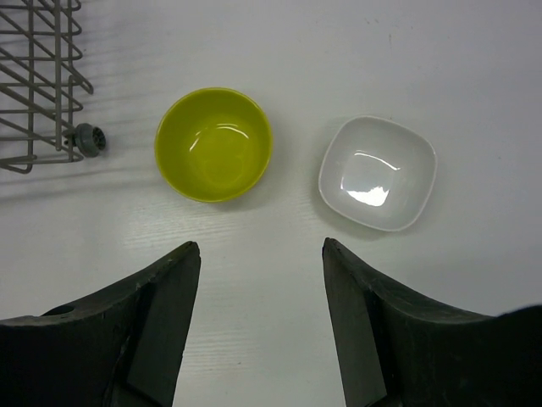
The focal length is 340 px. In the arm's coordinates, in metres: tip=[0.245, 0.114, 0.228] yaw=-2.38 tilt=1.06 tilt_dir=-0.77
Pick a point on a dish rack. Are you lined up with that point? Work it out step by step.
Dish rack: pixel (40, 78)
Where the gripper would land if lowered straight down: (283, 261)
Error right in the picture ≈ -0.262 m
Error up in the picture ≈ 0.200 m
Picture right, in the arm's axes = (cos(yaw), sin(yaw)) = (cos(-2.38), sin(-2.38)) = (-0.724, -0.690)
Picture up, in the arm's axes = (-sin(yaw), cos(yaw)) = (0.690, -0.724)
Move = error right × picture right + error up × picture up = -0.262 × (-0.724, -0.690) + 0.200 × (0.690, -0.724) = (0.328, 0.036) m
New position = tip + move = (0.245, 0.114) + (0.328, 0.036) = (0.573, 0.150) m
Length of the move = √(0.328² + 0.036²) = 0.330 m
Lined up (within 0.02 m)? 0.330 ≥ 0.02, so no
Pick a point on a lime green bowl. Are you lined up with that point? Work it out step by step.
Lime green bowl: pixel (213, 143)
Where the gripper would land if lowered straight down: (283, 261)
Error right in the picture ≈ -0.072 m
Error up in the picture ≈ 0.125 m
Picture right, in the arm's axes = (cos(yaw), sin(yaw)) = (cos(-2.38), sin(-2.38)) = (-0.724, -0.690)
Picture up, in the arm's axes = (-sin(yaw), cos(yaw)) = (0.690, -0.724)
Move = error right × picture right + error up × picture up = -0.072 × (-0.724, -0.690) + 0.125 × (0.690, -0.724) = (0.138, -0.041) m
New position = tip + move = (0.245, 0.114) + (0.138, -0.041) = (0.383, 0.073) m
Length of the move = √(0.138² + (-0.041)²) = 0.144 m
Lined up (within 0.02 m)? 0.144 ≥ 0.02, so no
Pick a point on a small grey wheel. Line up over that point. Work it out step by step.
Small grey wheel: pixel (89, 139)
Where the gripper would land if lowered straight down: (283, 261)
Error right in the picture ≈ -0.192 m
Error up in the picture ≈ 0.122 m
Picture right, in the arm's axes = (cos(yaw), sin(yaw)) = (cos(-2.38), sin(-2.38)) = (-0.724, -0.690)
Picture up, in the arm's axes = (-sin(yaw), cos(yaw)) = (0.690, -0.724)
Move = error right × picture right + error up × picture up = -0.192 × (-0.724, -0.690) + 0.122 × (0.690, -0.724) = (0.223, 0.044) m
New position = tip + move = (0.245, 0.114) + (0.223, 0.044) = (0.468, 0.158) m
Length of the move = √(0.223² + 0.044²) = 0.227 m
Lined up already (within 0.02 m)? 0.227 ≥ 0.02, so no
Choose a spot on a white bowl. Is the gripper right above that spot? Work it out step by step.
White bowl: pixel (378, 165)
Where the gripper would land if lowered straight down: (283, 261)
Error right in the picture ≈ 0.102 m
Error up in the picture ≈ 0.096 m
Picture right, in the arm's axes = (cos(yaw), sin(yaw)) = (cos(-2.38), sin(-2.38)) = (-0.724, -0.690)
Picture up, in the arm's axes = (-sin(yaw), cos(yaw)) = (0.690, -0.724)
Move = error right × picture right + error up × picture up = 0.102 × (-0.724, -0.690) + 0.096 × (0.690, -0.724) = (-0.008, -0.140) m
New position = tip + move = (0.245, 0.114) + (-0.008, -0.140) = (0.237, -0.026) m
Length of the move = √((-0.008)² + (-0.140)²) = 0.140 m
Lined up (within 0.02 m)? 0.140 ≥ 0.02, so no
